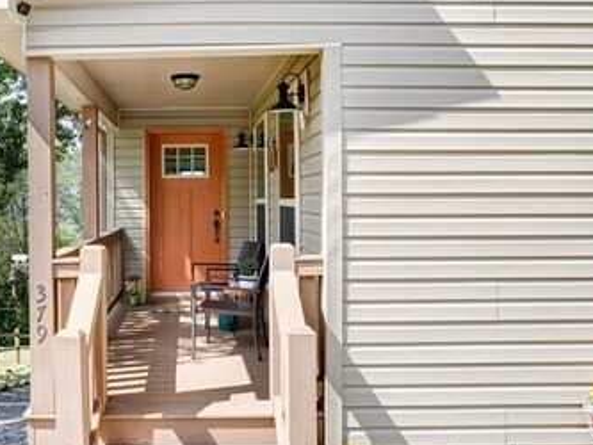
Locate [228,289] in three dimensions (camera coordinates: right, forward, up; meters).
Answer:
(-0.58, 5.23, -0.56)

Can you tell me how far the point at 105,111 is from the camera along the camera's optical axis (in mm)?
6641

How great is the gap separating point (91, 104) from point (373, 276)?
3.64 metres

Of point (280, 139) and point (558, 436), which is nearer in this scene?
point (558, 436)

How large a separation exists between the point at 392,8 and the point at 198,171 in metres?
4.61

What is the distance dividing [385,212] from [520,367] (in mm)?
1254

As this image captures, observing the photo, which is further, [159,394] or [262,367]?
[262,367]

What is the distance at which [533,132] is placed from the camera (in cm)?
410

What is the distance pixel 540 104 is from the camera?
4.09 metres

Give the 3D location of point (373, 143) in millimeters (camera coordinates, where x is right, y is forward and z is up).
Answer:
(445, 3923, 483)

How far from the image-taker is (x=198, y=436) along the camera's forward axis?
3780mm

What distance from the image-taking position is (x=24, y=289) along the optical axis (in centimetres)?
2192

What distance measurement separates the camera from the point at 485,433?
410 centimetres

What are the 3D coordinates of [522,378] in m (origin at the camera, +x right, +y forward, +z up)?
(1.34, 4.13, -0.94)

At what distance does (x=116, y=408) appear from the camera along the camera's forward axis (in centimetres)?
386

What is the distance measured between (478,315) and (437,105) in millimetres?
1298

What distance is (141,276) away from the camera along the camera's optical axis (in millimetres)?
7878

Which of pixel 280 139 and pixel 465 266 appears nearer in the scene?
pixel 465 266

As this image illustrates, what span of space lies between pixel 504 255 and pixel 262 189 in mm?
3434

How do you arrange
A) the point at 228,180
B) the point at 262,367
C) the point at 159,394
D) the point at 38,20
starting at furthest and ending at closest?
1. the point at 228,180
2. the point at 262,367
3. the point at 159,394
4. the point at 38,20

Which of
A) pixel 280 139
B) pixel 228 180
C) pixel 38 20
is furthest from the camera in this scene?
pixel 228 180

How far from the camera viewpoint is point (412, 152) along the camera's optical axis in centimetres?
397

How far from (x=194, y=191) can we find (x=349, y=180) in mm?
4480
